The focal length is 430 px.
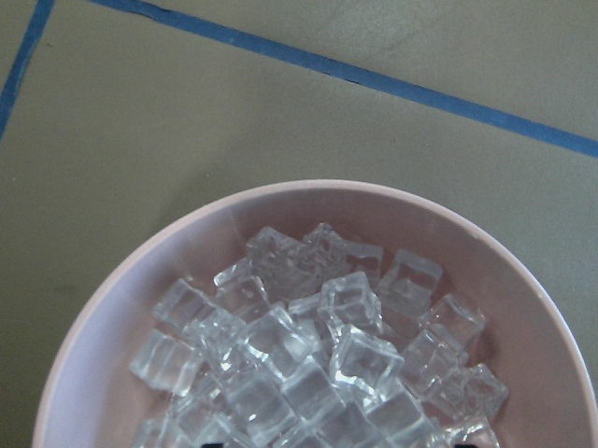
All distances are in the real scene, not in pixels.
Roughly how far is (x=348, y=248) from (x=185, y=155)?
0.116m

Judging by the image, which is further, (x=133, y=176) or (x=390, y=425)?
(x=133, y=176)

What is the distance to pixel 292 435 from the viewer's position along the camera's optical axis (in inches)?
7.21

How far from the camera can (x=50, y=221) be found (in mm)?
250

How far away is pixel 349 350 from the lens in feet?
0.615

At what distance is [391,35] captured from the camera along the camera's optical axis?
26.5cm

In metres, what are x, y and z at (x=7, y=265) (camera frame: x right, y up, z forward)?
(-0.168, -0.025, 0.247)

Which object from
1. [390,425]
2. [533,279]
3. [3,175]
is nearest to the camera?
[533,279]

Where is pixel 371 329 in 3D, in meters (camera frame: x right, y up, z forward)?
(0.032, -0.048, 0.195)

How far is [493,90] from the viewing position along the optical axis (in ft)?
0.868

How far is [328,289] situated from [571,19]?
235 millimetres

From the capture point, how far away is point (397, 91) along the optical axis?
0.262 metres

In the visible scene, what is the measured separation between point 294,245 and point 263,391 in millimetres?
66

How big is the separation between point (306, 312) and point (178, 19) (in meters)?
0.192

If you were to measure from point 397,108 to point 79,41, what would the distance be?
19.5 cm

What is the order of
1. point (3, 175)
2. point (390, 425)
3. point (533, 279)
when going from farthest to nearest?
point (3, 175), point (390, 425), point (533, 279)

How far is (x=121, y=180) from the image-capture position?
9.97 inches

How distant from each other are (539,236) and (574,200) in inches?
1.24

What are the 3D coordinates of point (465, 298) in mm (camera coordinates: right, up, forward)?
(76, -35, 199)

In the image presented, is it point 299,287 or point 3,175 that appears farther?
point 3,175

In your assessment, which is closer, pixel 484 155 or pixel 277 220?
pixel 277 220

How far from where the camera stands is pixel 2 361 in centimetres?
24.3

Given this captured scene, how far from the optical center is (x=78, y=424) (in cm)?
16.7
